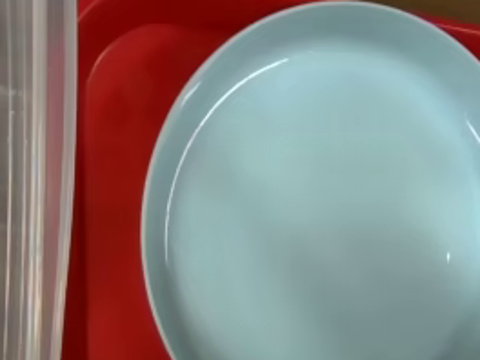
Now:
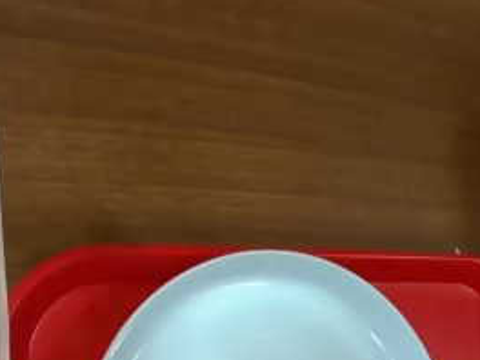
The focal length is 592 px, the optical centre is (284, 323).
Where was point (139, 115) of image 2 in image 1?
out of view
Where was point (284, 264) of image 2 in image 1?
[386, 27]
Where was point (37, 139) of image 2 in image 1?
out of view
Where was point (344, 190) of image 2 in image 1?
out of view
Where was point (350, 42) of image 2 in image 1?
out of view
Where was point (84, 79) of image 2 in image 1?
out of view
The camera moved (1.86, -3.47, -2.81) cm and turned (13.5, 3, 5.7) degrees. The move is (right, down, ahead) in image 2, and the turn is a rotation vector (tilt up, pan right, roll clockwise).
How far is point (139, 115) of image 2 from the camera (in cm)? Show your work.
Same point in image 1: out of view, so can't triangulate
Depth by eye ≈ 28.8 cm
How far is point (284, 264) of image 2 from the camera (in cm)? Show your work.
Same point in image 1: (386, 27)
Lens distortion: small
Corrected for the turn = (386, 27) rotated by (-13.5, -3, -5.7) degrees = (327, 181)
Shift in y = 181 - 264 = -83 px
Pixels from centre = 181 - 323 = -142 px
Depth = (focal length * move down - pixels from centre * move ahead) / shift = (592 * (-3.47) - (-142) * (-2.81)) / (-83) = (-2054.24 - 399.02) / (-83) = -2453.26 / (-83) = 29.6 cm
